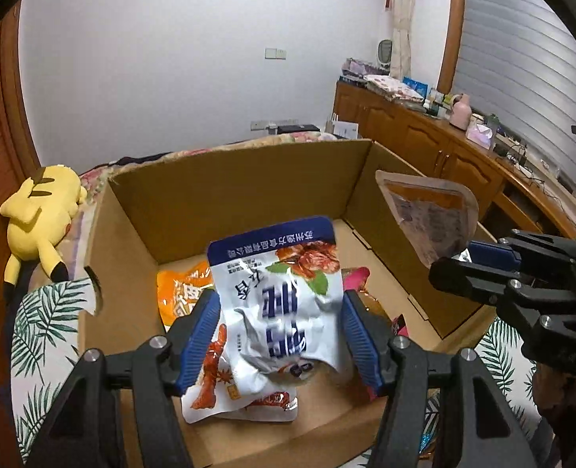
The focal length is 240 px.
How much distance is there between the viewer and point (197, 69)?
132.1 cm

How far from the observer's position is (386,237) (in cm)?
28.7

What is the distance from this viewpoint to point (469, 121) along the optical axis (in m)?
1.09

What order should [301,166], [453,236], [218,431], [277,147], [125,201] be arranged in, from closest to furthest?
[453,236] → [218,431] → [125,201] → [277,147] → [301,166]

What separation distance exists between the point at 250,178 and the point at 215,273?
0.473 ft

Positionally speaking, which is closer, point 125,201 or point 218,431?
point 218,431

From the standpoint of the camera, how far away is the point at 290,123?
1968 millimetres

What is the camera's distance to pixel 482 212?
3.297ft

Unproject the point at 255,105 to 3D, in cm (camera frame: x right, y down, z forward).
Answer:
(-25.0, -100.9, 171.8)

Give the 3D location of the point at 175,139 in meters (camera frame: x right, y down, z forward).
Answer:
(-0.851, -0.715, 1.611)

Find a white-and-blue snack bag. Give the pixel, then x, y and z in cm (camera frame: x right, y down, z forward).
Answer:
[282,305], at (-0.2, 3.2, 10.7)

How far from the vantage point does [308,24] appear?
1357 millimetres

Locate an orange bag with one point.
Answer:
(181, 289)

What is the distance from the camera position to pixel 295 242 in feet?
0.40

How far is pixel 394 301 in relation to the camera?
258 millimetres

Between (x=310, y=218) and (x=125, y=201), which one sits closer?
(x=310, y=218)

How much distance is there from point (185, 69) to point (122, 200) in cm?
163.5

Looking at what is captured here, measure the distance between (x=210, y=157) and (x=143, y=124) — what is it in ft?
5.56

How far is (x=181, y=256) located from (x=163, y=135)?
1683 mm
